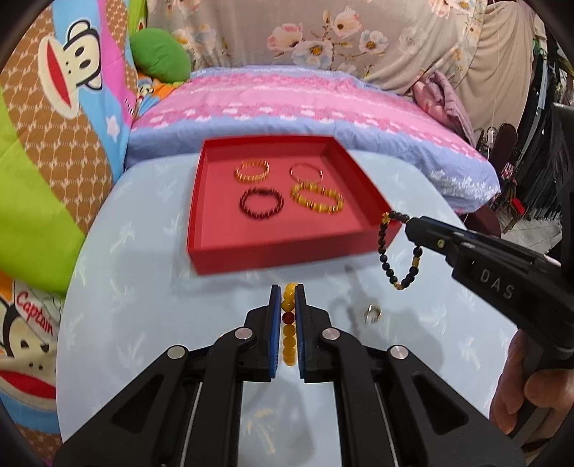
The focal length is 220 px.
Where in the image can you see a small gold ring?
[371, 314]

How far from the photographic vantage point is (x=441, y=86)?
72.8cm

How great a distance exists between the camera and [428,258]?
0.27 meters

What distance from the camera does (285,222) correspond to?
292 mm

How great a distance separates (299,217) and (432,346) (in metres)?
0.24

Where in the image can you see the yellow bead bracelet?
[288, 323]

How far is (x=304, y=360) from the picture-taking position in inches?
2.70

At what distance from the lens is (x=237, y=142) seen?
0.36 metres

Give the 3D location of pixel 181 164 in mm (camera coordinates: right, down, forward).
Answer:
(-199, -130, 370)

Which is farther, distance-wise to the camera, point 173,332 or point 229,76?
point 229,76

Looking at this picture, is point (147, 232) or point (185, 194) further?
point (185, 194)

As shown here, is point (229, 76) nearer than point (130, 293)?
No

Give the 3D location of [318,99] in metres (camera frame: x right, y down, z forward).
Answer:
(0.100, -0.428, 0.610)

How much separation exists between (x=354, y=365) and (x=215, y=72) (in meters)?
1.18

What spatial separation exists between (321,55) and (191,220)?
3.885 ft

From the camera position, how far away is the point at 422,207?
34.9 centimetres

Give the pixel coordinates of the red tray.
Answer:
[250,257]

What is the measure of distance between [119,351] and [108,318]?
0.139 feet

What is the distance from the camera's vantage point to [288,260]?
0.24m

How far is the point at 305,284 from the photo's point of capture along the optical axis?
23.5cm
